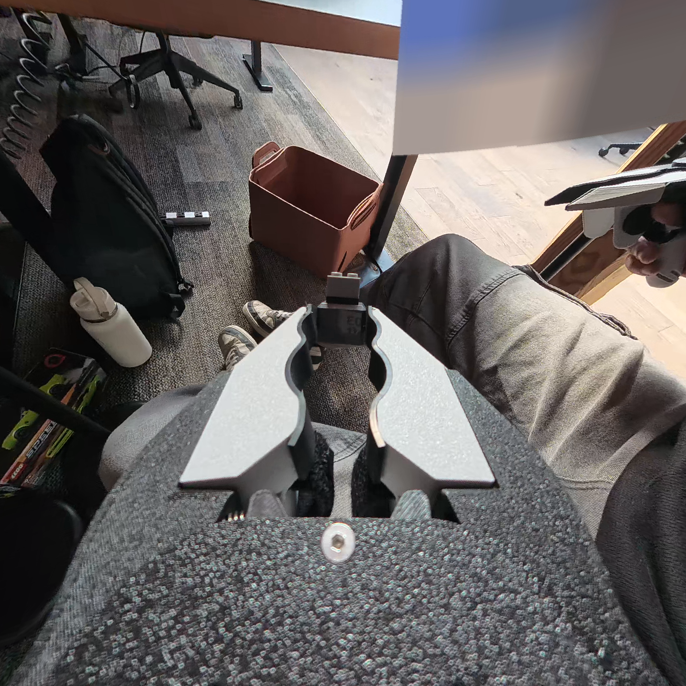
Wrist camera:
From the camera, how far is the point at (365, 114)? 206.7 cm
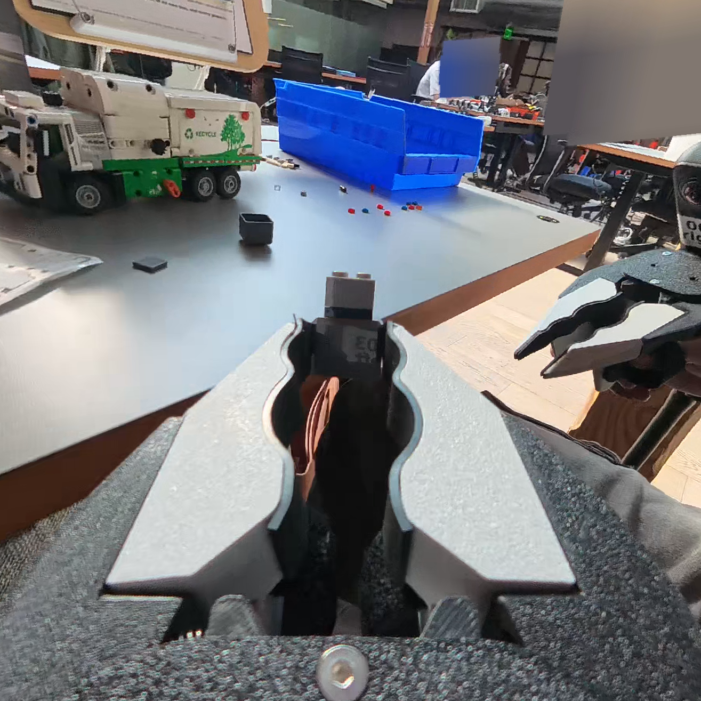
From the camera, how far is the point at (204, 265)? 32.0 cm
